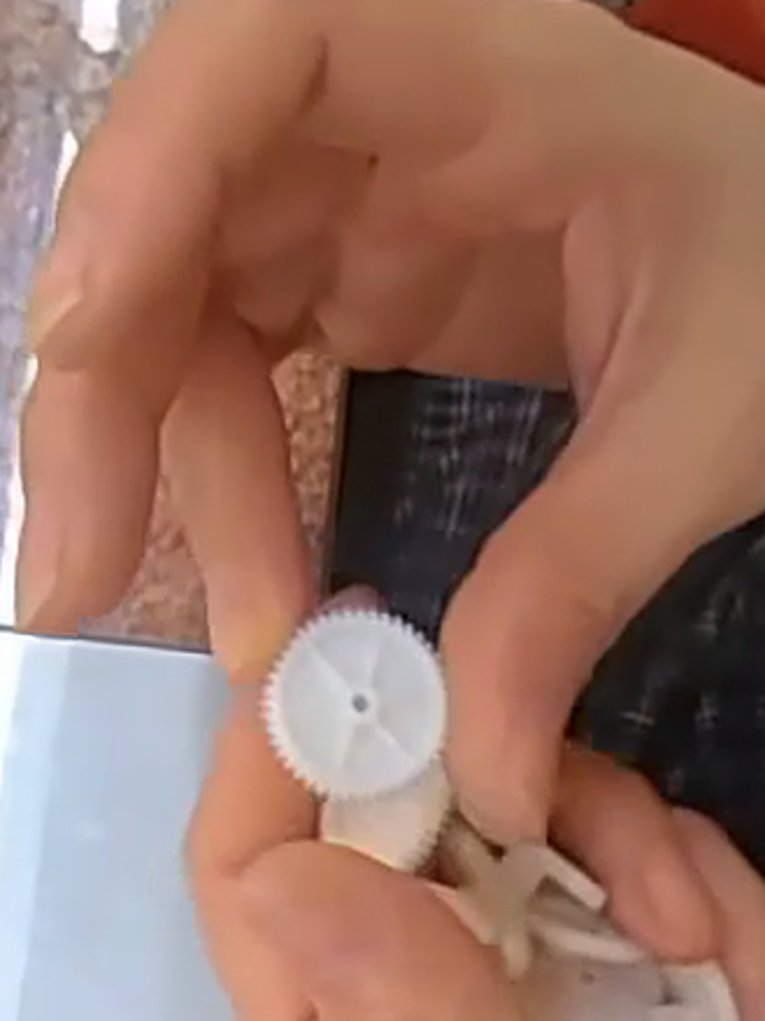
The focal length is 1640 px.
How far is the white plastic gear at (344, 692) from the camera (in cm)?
19.1
